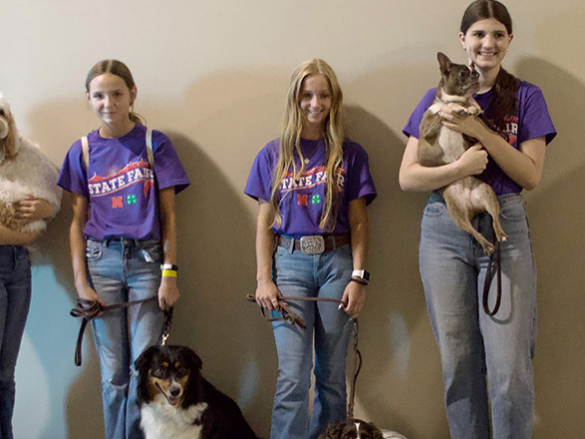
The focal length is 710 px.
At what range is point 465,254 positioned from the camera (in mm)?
2466

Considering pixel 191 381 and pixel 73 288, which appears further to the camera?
pixel 73 288

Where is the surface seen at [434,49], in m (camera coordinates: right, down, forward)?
(0.56, -0.66, 2.80)

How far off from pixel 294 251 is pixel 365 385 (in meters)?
0.68

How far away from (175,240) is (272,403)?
30.8 inches

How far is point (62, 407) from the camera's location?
3025 mm

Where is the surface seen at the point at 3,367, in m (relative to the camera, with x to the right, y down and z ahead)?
(-1.12, 0.58, 2.79)

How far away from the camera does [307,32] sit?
2.85 meters

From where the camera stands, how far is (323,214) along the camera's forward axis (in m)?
2.56

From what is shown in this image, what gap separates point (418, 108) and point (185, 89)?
0.95m

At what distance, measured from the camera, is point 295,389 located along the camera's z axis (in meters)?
2.53

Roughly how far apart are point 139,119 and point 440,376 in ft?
5.21

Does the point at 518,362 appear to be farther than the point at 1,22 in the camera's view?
No

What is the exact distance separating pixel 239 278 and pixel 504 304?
108 cm

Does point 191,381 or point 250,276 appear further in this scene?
point 250,276

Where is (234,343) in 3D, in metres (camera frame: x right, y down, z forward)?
(-0.24, 0.51, 2.91)

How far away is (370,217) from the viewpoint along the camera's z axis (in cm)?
285

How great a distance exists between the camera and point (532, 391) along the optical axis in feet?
7.94

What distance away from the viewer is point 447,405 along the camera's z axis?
101 inches

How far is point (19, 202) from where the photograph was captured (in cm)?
270

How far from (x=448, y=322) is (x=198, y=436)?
0.97 metres
